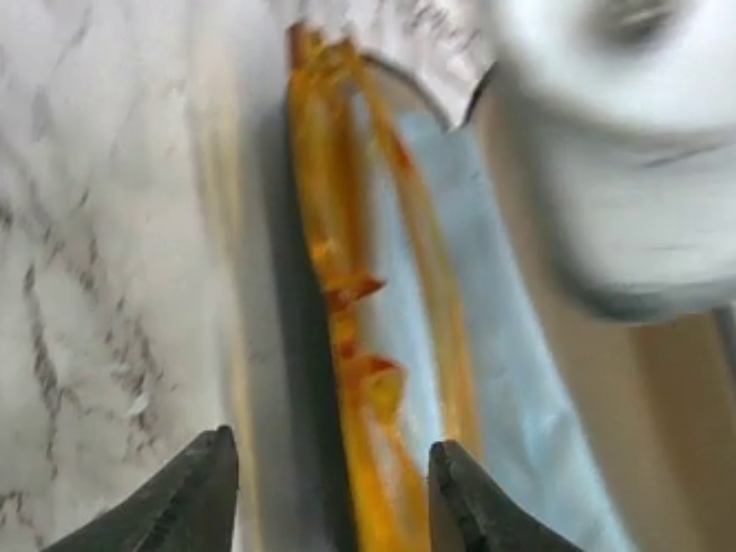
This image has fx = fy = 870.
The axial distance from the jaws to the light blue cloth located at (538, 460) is 37 mm.
